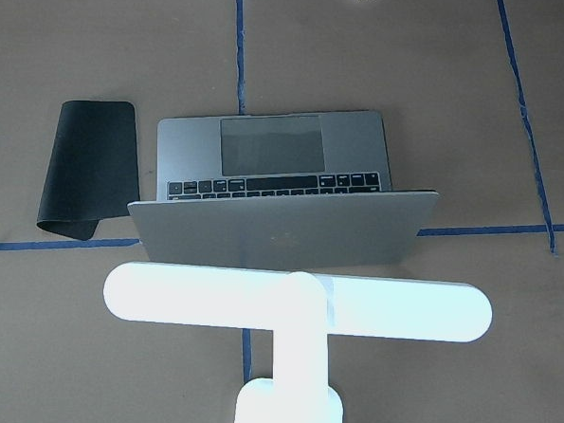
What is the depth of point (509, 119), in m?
0.923
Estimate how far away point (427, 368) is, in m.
0.780
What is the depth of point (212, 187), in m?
0.853
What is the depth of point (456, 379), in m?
0.777
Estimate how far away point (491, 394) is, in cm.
76.8
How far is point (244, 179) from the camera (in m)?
0.853
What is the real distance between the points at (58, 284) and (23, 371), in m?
0.106
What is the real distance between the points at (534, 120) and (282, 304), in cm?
60.1
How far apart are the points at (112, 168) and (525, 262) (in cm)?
55.1
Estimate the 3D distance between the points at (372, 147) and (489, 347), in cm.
29.1
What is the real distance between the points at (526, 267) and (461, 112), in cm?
23.0
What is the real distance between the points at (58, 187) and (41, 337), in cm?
18.6
